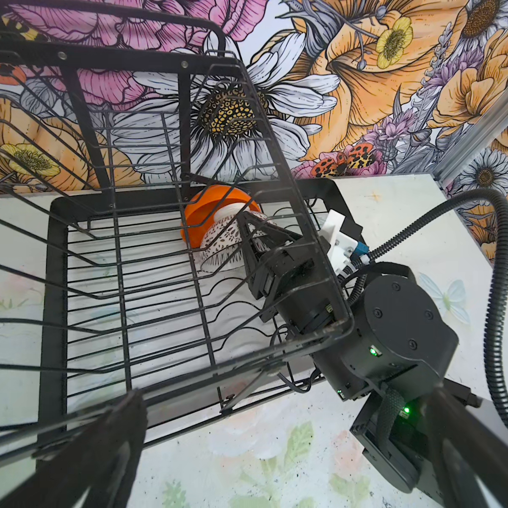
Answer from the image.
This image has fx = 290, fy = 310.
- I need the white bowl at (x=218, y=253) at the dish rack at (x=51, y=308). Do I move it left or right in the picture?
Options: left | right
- left
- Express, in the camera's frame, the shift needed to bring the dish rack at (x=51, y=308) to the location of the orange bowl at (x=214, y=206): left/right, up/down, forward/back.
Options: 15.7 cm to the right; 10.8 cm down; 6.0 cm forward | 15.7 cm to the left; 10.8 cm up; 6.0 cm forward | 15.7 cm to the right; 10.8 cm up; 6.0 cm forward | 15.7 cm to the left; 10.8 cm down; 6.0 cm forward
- 15.7 cm to the right; 10.8 cm up; 6.0 cm forward
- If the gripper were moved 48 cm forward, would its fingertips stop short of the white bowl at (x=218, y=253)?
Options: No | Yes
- No
